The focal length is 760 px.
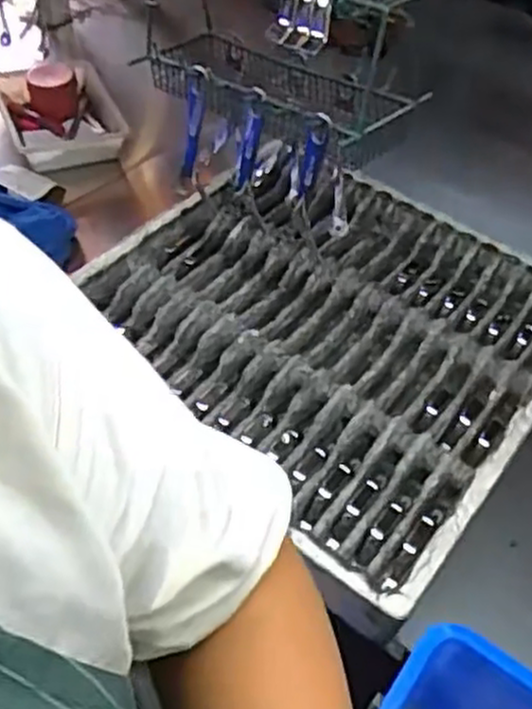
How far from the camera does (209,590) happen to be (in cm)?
29.7

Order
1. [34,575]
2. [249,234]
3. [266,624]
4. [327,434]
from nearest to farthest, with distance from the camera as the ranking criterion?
1. [34,575]
2. [266,624]
3. [327,434]
4. [249,234]

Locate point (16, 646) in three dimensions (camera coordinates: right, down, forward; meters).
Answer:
(-0.070, 0.082, 0.218)

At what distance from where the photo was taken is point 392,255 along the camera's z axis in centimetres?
103.5

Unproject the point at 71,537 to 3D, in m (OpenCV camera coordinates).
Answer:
(-0.057, 0.053, 0.225)

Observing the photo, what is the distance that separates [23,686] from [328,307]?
0.77 m

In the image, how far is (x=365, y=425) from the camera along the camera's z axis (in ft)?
2.75

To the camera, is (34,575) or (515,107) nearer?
(34,575)

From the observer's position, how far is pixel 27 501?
0.21 meters

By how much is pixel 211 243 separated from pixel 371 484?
40.2 cm

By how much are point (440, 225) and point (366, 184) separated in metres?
0.12

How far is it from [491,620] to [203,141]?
678mm

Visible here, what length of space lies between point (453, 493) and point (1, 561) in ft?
2.19

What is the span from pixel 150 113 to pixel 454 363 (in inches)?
29.94

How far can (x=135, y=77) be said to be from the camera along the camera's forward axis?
133.3 centimetres

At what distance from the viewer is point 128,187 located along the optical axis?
1224 mm

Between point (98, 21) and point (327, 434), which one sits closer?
point (327, 434)

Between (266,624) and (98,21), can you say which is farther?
(98,21)

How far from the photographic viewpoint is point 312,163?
778 millimetres

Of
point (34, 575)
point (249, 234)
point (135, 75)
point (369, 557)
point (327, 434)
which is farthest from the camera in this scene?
point (135, 75)

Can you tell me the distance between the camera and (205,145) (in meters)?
1.01

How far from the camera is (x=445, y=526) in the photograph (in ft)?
2.41

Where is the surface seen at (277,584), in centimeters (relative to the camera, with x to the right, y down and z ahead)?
(0.5, 10.1, 34.0)
